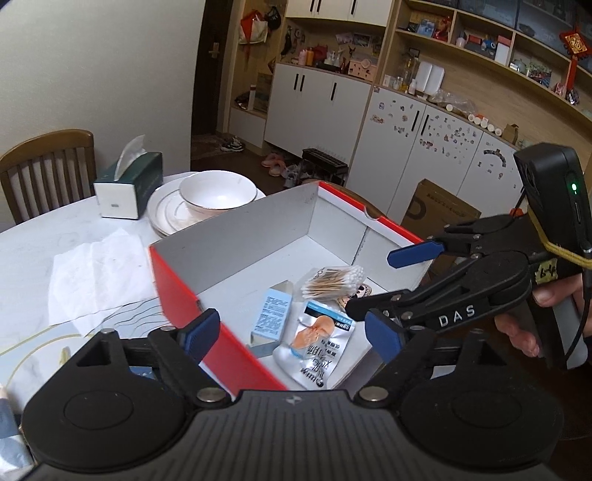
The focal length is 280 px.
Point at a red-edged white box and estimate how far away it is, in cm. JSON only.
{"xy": [222, 262], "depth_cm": 35.3}
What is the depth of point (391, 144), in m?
1.739
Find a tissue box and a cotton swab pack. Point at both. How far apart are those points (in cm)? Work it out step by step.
Tissue box: at (124, 197), depth: about 40.7 cm
Cotton swab pack: at (332, 283), depth: about 35.1 cm
Gap across the image: about 36.3 cm
Depth gap = 40.7 - 35.1 = 5.6 cm
Total distance = sqrt(gap across the image^2 + depth gap^2) = sqrt(36.3^2 + 5.6^2) = 36.7 cm
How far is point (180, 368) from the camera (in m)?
0.070
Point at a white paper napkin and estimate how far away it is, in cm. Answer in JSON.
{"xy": [95, 278], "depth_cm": 32.0}
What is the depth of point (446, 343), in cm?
8.5
